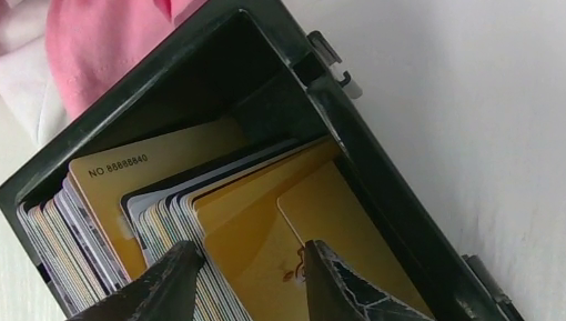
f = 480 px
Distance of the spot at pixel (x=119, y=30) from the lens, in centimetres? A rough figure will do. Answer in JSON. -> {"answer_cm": 20}
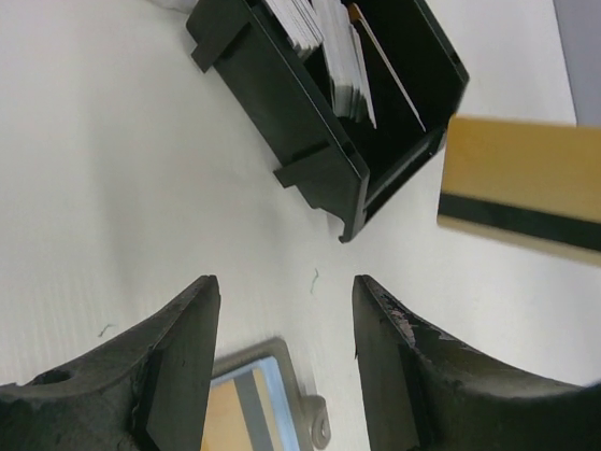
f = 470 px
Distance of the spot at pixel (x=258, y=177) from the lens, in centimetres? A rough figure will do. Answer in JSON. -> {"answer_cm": 31}
